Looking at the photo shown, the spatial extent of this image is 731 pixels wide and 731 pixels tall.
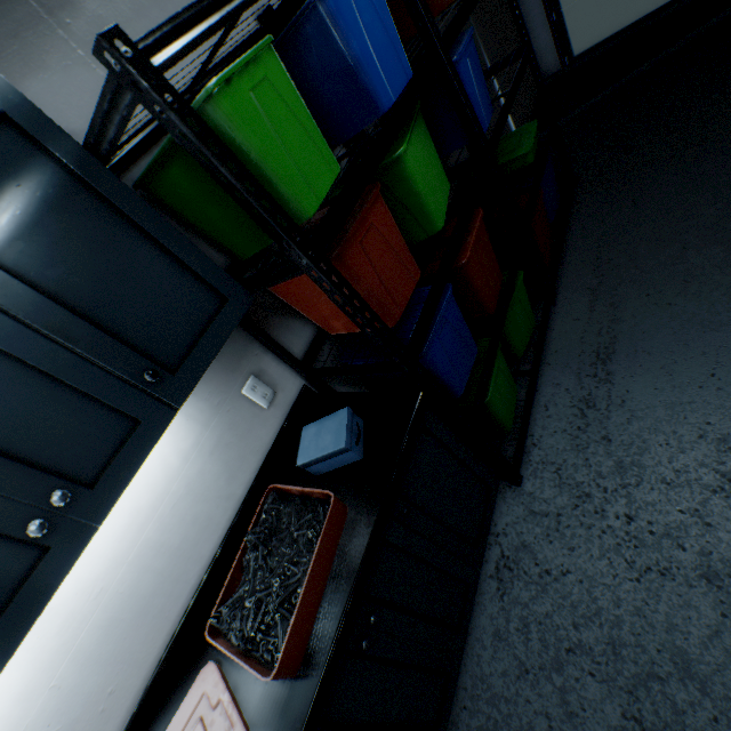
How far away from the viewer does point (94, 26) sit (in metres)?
1.14

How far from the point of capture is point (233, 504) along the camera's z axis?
4.48ft

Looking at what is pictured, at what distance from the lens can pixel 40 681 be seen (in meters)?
0.97

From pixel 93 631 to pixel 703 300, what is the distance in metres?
2.70

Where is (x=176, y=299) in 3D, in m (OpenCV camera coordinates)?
(-0.50, -0.17, 0.97)

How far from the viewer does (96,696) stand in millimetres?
1047

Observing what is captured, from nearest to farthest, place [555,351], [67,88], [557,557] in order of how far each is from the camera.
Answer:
1. [67,88]
2. [557,557]
3. [555,351]

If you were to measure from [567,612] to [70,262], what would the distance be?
6.28ft

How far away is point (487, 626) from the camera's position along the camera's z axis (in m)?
1.50

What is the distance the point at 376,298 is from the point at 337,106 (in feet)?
2.36

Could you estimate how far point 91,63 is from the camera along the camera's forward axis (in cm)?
113

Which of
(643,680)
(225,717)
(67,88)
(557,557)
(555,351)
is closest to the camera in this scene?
(225,717)

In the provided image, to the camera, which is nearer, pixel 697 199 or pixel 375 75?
pixel 375 75

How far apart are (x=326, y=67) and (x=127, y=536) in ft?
5.33

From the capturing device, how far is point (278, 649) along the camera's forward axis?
93cm

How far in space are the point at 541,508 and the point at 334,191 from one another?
5.40 ft

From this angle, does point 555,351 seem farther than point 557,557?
Yes

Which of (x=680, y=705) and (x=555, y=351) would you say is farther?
(x=555, y=351)

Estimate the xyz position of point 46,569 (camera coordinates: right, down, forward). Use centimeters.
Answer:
(-66, 42, 75)

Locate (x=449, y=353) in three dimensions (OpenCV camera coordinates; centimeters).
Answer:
(34, -5, 146)

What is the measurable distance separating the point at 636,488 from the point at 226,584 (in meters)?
1.57

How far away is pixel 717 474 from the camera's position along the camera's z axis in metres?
1.34

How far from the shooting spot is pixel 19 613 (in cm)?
72
